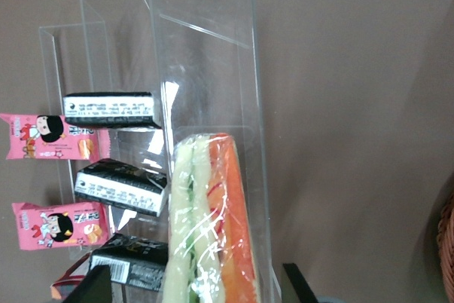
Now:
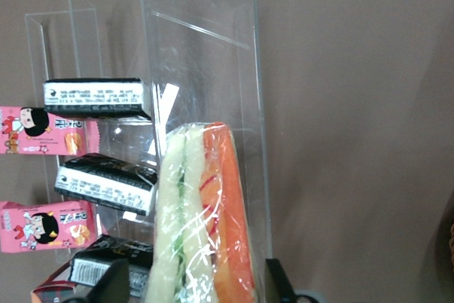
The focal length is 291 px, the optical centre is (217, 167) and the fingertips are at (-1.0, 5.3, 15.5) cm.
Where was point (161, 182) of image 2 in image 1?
[173, 189]
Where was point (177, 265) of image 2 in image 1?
[189, 260]
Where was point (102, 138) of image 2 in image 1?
[112, 143]
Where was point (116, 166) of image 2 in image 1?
[129, 172]
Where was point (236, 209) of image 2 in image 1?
[239, 212]
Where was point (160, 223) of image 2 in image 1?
[173, 224]
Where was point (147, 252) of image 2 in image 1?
[157, 249]
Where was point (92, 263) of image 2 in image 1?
[108, 259]
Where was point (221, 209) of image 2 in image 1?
[226, 212]
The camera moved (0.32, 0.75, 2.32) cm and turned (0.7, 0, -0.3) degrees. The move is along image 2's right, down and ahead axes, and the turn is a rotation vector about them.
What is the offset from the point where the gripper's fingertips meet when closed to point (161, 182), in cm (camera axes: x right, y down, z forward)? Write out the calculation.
Same point in image 1: (173, 189)
Lens distortion: small
Without the rotation = (173, 189) rotated by (-0.7, 0, 0.3) degrees = (173, 192)
Shift in x = 173 - 161 = 12 px
Pixels from centre = 173 - 217 = -44 px
Depth = (focal length · move right - pixels from centre · move ahead) / shift = (291 · 0.32 - (-44) · 2.32) / 12 = (93.12 - (-102.08)) / 12 = 195.2 / 12 = 16.3 cm
Right of the camera = (x - centre x) · depth / focal length = (161 - 217) · 16.3 / 291 = -3.1 cm
Down from the camera = (y - centre y) · depth / focal length = (182 - 167) · 16.3 / 291 = 0.8 cm
From the fingertips = (right, down, depth) - fingertips = (-3.1, 0.8, 16.3) - (-1.0, 5.3, 15.5) = (-2.1, -4.5, 0.8) cm
Between the fingers? no
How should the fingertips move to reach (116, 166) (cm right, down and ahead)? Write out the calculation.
Same point in image 1: (129, 172)
Lens distortion: small
Without the rotation = (129, 172) rotated by (-0.7, 0, 0.3) degrees = (129, 175)
Shift in x = 129 - 116 = 13 px
Pixels from centre = 129 - 217 = -88 px
Depth = (focal length · move right - pixels from centre · move ahead) / shift = (291 · 0.32 - (-88) · 2.32) / 13 = (93.12 - (-204.16)) / 13 = 297.28 / 13 = 22.9 cm
Right of the camera = (x - centre x) · depth / focal length = (116 - 217) · 22.9 / 291 = -7.9 cm
Down from the camera = (y - centre y) · depth / focal length = (166 - 167) · 22.9 / 291 = -0.1 cm
From the fingertips = (right, down, depth) - fingertips = (-7.9, -0.1, 22.9) - (-1.0, 5.3, 15.5) = (-6.9, -5.4, 7.4) cm
Between the fingers? no
